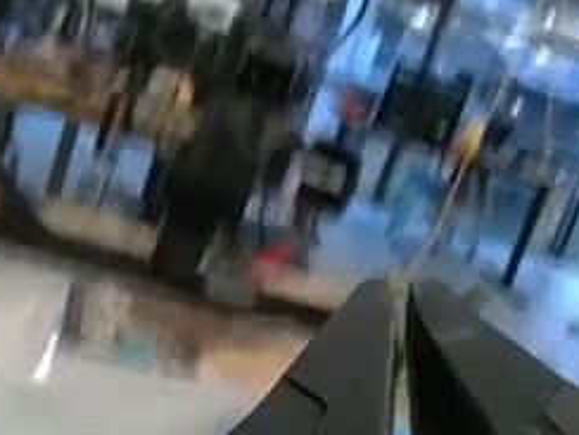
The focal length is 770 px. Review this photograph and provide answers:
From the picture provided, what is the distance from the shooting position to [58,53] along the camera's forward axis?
189.8 cm

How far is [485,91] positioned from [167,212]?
3973 millimetres

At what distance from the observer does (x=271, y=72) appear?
2.031 feet

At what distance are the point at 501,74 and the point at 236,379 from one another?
4.133m

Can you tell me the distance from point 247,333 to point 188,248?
0.358 ft

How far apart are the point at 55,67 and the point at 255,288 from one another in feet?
3.890

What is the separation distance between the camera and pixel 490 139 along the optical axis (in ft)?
14.873

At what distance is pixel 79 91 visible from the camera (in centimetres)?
170.9

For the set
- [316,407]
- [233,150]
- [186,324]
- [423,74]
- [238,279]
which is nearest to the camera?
[316,407]

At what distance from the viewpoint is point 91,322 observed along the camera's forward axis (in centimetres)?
66.5

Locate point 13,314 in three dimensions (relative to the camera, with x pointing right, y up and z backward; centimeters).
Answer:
(-22.0, -7.7, -63.7)

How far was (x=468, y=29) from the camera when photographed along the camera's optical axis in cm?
437.8

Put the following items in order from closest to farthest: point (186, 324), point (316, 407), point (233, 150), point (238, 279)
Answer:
point (316, 407) → point (233, 150) → point (186, 324) → point (238, 279)

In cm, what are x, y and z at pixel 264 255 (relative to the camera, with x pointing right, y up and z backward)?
(-2.5, -4.0, -84.0)

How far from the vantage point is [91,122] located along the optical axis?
1696 millimetres

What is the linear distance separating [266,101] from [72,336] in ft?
0.789

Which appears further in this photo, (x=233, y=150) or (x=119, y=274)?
(x=119, y=274)

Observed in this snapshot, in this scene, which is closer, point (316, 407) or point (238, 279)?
point (316, 407)

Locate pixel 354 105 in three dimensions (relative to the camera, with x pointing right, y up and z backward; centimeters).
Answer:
(38.5, 65.0, -446.7)

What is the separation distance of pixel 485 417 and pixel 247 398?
0.570 metres

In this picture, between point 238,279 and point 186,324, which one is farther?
point 238,279

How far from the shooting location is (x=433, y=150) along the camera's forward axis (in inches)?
177.97

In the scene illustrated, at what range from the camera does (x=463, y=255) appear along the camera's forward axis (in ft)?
15.373
